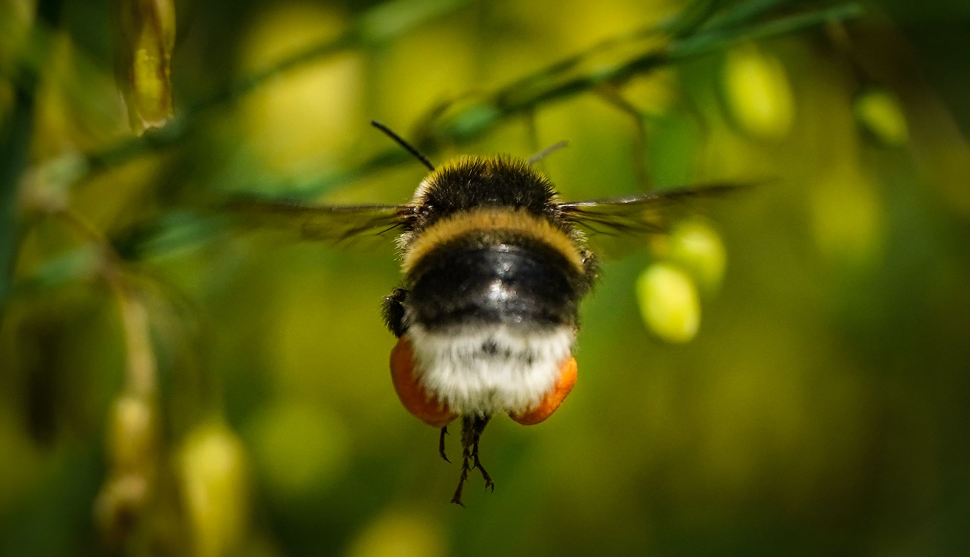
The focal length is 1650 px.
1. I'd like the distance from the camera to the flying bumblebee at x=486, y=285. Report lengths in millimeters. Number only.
78
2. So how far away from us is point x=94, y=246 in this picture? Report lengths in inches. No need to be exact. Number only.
4
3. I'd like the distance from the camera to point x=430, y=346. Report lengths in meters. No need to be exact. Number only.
0.08
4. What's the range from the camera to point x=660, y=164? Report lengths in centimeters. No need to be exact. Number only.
10
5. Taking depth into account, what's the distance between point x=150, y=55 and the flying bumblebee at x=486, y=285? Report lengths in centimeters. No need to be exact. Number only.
2
